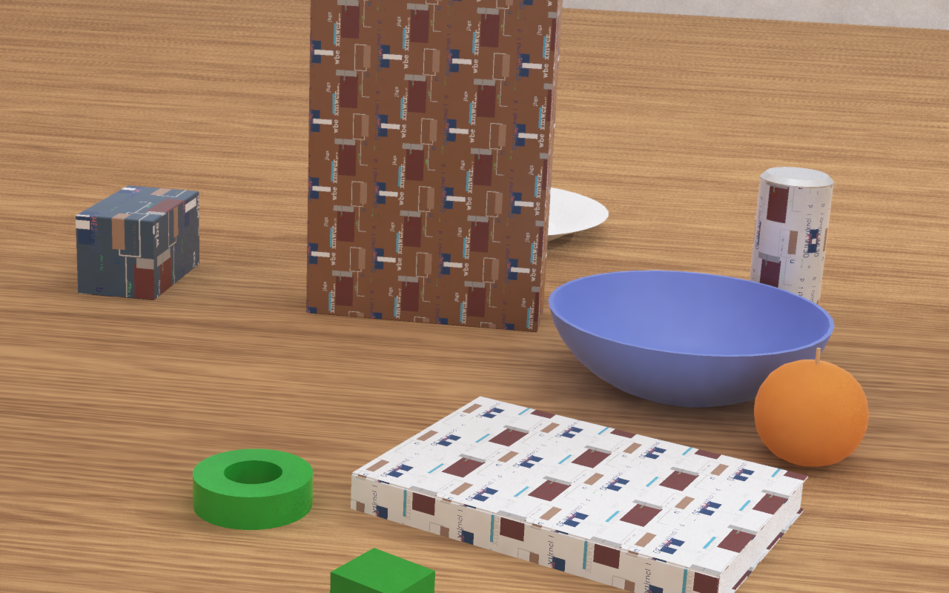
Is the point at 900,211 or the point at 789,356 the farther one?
the point at 900,211

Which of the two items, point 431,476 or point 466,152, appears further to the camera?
point 466,152

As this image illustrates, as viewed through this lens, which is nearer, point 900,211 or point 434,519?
point 434,519

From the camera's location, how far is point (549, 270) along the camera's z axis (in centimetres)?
129.4

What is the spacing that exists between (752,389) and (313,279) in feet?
1.193

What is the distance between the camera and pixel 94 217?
3.760 ft

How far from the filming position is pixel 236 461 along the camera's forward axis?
0.821 meters

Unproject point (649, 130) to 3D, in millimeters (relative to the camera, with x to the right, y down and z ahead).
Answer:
(236, -224, 1983)

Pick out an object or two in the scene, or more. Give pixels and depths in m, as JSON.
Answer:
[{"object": "book", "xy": [584, 498], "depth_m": 0.790}, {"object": "bowl", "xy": [686, 328], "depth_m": 1.092}]

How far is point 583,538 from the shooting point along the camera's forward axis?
2.444ft

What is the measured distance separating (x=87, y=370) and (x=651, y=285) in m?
0.411

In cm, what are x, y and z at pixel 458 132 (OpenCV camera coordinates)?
(-1.2, -12.1, 109.0)

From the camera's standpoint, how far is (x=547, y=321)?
1.155 m

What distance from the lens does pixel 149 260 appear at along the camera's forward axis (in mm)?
1149

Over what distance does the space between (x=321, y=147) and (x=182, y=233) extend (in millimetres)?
173

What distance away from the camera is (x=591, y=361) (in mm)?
969

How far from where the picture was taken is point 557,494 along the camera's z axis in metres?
0.793

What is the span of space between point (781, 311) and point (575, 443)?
27.0 centimetres
